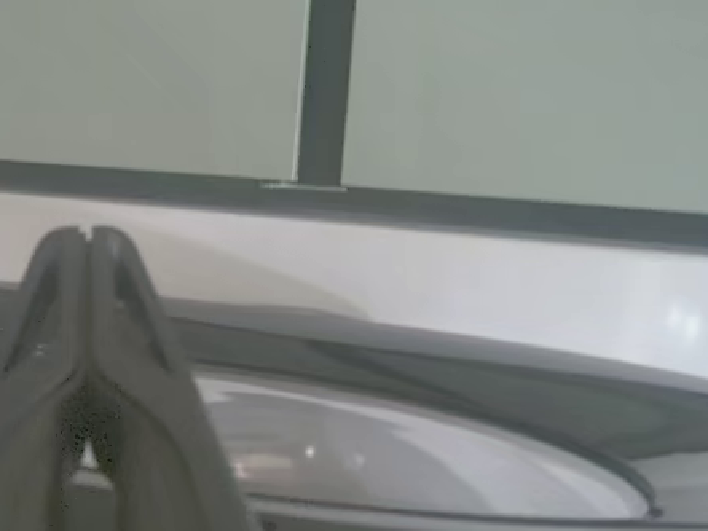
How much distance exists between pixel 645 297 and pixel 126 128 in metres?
0.369

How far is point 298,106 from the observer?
58.2 centimetres

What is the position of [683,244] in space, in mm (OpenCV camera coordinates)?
(194, -14, 550)

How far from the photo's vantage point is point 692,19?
549 millimetres

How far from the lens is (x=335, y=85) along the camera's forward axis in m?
0.577

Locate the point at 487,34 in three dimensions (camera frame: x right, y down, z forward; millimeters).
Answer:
(87, -156, 560)

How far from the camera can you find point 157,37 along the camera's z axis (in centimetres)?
58.8

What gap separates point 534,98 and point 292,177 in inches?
6.55

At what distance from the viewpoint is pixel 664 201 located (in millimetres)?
552

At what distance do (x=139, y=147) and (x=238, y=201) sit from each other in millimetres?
91

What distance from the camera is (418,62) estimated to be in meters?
0.566

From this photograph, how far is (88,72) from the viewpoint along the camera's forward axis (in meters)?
0.594

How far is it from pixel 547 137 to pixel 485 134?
3.7 centimetres

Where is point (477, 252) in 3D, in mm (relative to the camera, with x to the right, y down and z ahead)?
(77, -9, 558)

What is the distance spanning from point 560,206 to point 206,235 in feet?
0.773

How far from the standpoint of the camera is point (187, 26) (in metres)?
0.584

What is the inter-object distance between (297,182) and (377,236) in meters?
0.070

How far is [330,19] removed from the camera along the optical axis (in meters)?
0.575
